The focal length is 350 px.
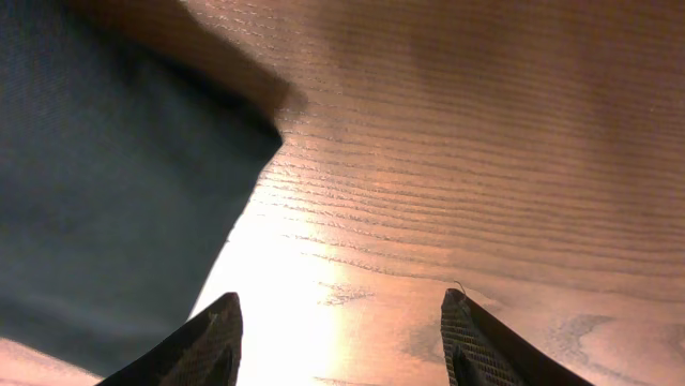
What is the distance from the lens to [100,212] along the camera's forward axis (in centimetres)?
16.2

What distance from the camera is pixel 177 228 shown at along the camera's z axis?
16.9cm

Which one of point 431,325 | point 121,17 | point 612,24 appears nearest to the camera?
point 121,17

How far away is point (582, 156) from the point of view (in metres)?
0.185

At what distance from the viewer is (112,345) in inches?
7.41

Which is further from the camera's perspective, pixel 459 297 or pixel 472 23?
pixel 472 23

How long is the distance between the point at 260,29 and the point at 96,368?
0.654 feet

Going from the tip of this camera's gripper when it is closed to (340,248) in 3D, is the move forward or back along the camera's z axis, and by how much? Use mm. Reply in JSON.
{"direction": "forward", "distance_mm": 90}

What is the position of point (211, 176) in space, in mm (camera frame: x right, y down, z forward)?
(-60, -7, 163)

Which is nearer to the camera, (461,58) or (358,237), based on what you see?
(461,58)

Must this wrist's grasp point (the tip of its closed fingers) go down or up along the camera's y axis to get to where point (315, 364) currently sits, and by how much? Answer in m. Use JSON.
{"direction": "down", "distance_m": 0.067}

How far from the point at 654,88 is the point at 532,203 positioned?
0.083 metres

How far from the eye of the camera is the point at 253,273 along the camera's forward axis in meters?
0.184

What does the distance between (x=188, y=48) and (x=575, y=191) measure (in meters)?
0.209

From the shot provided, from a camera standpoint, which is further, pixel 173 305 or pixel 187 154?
pixel 173 305

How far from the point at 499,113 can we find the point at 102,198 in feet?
0.640

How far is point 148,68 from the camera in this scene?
0.147m

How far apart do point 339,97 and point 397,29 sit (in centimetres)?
4.0

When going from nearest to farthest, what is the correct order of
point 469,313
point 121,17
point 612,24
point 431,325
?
1. point 469,313
2. point 121,17
3. point 612,24
4. point 431,325

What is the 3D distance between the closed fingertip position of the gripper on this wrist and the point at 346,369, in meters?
0.134

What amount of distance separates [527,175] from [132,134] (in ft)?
0.639

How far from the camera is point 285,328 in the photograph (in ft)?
0.641

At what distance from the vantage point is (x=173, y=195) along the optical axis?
162 mm

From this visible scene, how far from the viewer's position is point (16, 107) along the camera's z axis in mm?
144

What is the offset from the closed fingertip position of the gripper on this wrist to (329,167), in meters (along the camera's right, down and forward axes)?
(-0.005, -0.046, 0.077)

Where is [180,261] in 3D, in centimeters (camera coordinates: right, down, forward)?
(-8.1, 3.5, 17.5)

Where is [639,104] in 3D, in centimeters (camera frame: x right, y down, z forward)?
(15.7, -4.5, 18.0)
